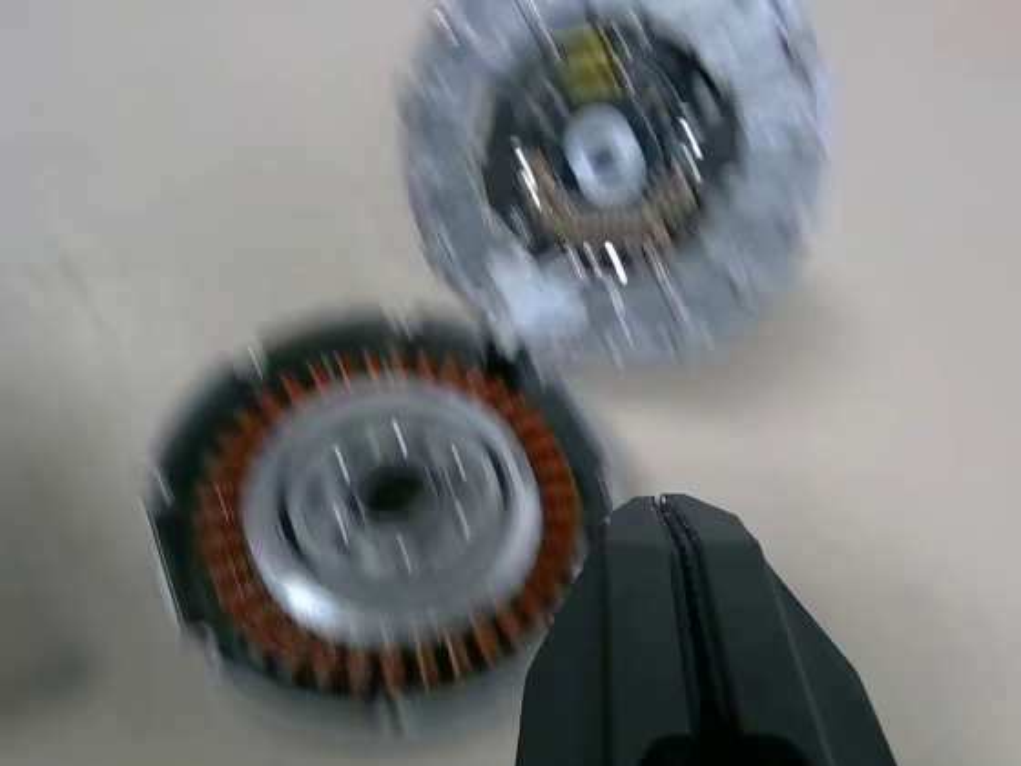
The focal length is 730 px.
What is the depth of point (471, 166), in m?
0.163
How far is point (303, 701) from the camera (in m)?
0.132
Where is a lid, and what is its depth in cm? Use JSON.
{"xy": [617, 155], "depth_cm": 15.9}
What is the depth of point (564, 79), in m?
0.156
